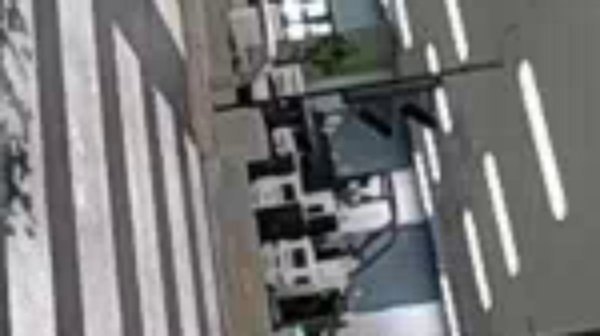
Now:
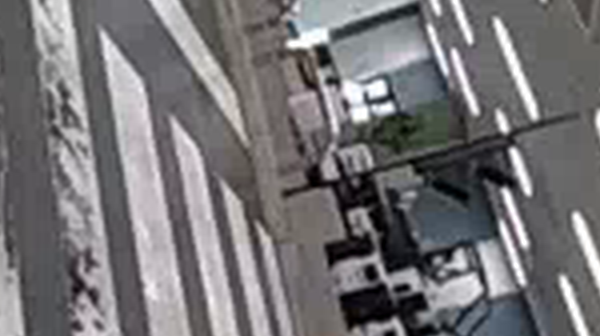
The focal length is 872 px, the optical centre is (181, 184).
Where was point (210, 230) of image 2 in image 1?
[140, 139]
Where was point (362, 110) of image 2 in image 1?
[299, 27]
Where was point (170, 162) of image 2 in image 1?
[108, 70]
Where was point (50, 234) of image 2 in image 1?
out of view
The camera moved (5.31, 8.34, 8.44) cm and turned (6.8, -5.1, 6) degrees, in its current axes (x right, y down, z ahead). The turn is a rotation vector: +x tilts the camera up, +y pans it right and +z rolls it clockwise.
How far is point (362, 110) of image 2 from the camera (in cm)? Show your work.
In image 1: (299, 27)
Lens distortion: small
Corrected for the turn = (299, 27) rotated by (-6.8, 5.1, -6) degrees = (365, 115)
Shift in y = 115 - 110 = 5 px, too small to triangulate
Estimated depth ≈ 765.9 cm
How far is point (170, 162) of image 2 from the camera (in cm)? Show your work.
In image 1: (108, 70)
Lens distortion: small
Corrected for the turn = (108, 70) rotated by (-6.8, 5.1, -6) degrees = (180, 178)
Shift in y = 178 - 162 = 16 px
Pixels from centre = 178 - 184 = -6 px
Depth = (focal length * move down - pixels from centre * move ahead) / shift = (872 * 8.34 - (-6) * 8.44) / 16 = (7272.48 - (-50.64)) / 16 = 7323.12 / 16 = 457.7 cm
